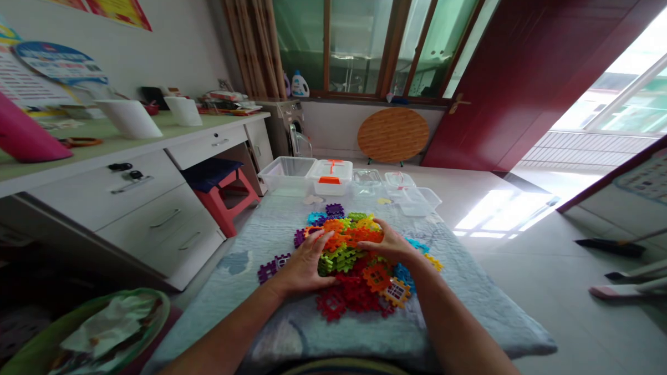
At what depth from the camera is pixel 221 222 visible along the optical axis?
998 mm

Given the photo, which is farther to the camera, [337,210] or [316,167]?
[316,167]

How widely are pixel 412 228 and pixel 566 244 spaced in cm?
171.4

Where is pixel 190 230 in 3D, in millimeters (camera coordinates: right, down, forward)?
(-589, 236, 773)

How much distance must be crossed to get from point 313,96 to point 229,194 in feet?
5.23

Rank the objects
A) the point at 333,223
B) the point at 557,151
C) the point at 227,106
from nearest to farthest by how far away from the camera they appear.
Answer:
the point at 333,223
the point at 227,106
the point at 557,151

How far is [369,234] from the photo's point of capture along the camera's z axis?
405mm

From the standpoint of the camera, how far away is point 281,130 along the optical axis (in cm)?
142.7

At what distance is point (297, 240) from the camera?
45.1 cm

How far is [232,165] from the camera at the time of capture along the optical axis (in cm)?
100.3

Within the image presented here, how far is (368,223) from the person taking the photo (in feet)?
1.48

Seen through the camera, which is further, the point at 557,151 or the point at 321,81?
the point at 557,151

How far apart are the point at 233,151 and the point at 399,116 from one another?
1680 mm

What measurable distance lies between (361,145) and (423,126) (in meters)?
0.75

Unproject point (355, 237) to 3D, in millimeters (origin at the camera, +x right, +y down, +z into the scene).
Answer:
(54, 155, 406)

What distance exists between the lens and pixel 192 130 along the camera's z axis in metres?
0.72

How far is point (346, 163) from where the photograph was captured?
698 mm

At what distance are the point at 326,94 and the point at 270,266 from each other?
2.22m

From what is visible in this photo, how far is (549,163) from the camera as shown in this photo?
9.056ft

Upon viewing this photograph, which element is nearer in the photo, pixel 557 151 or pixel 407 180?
pixel 407 180

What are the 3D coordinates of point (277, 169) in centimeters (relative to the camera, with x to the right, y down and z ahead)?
(-22.0, -9.8, 69.8)

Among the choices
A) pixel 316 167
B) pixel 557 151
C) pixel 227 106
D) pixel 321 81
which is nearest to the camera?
pixel 316 167

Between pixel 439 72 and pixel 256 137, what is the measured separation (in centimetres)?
206.1
